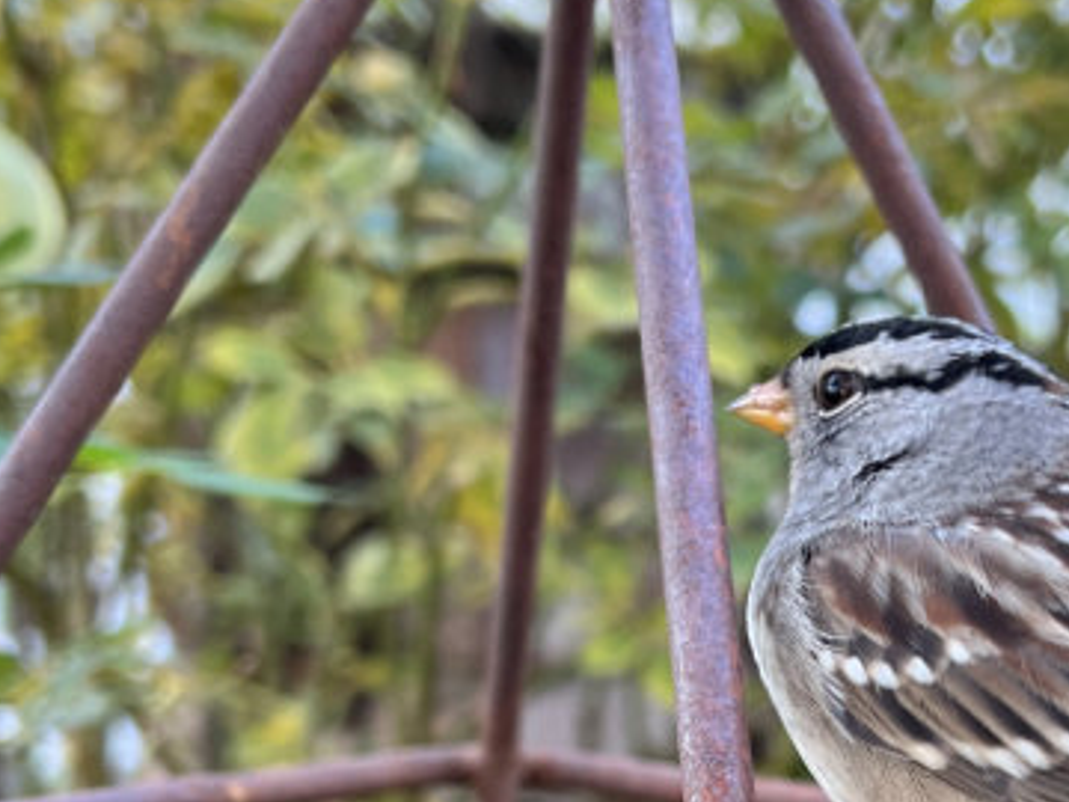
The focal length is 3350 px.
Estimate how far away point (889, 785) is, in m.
0.467
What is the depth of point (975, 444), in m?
0.525
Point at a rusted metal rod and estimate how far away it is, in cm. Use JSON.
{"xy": [675, 351], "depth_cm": 36.9}
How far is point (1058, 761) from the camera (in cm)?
46.8
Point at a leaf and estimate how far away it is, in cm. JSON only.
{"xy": [194, 473], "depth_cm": 44.0}
